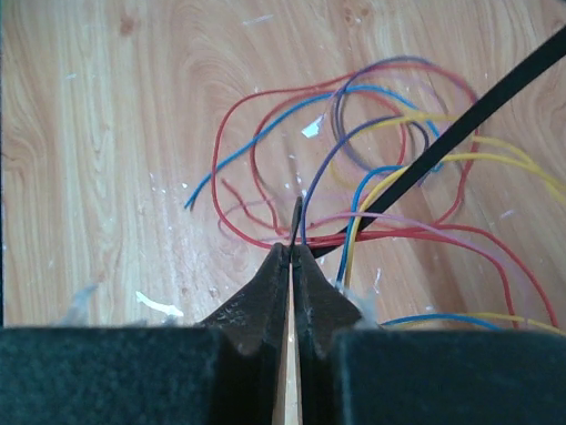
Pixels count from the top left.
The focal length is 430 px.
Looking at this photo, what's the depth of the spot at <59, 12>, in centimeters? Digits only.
34.6
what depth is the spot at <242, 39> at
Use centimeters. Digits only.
28.8
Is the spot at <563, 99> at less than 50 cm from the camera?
yep
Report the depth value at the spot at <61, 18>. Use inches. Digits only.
13.5
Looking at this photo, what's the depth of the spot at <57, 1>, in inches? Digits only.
13.8
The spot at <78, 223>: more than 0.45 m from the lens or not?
nope
